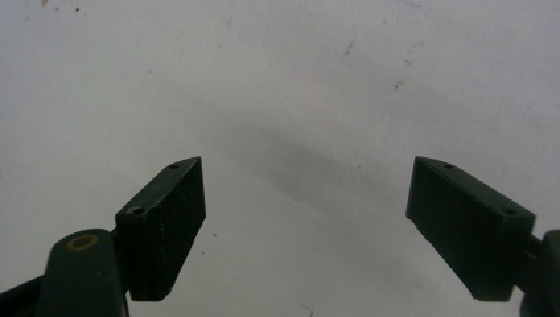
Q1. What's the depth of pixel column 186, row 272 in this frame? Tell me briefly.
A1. Relative to the camera, pixel column 186, row 272 sits at a depth of 6.1 inches.

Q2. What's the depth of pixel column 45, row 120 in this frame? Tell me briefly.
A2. Relative to the camera, pixel column 45, row 120 sits at a depth of 6.5 inches.

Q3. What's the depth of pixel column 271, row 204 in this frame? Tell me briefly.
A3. Relative to the camera, pixel column 271, row 204 sits at a depth of 5.6 inches.

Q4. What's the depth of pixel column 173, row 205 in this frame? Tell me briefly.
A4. Relative to the camera, pixel column 173, row 205 sits at a depth of 3.0 inches.

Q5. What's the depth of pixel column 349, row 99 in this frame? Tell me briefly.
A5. Relative to the camera, pixel column 349, row 99 sits at a depth of 5.2 inches.

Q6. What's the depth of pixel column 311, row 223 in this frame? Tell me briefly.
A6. Relative to the camera, pixel column 311, row 223 sits at a depth of 5.5 inches.

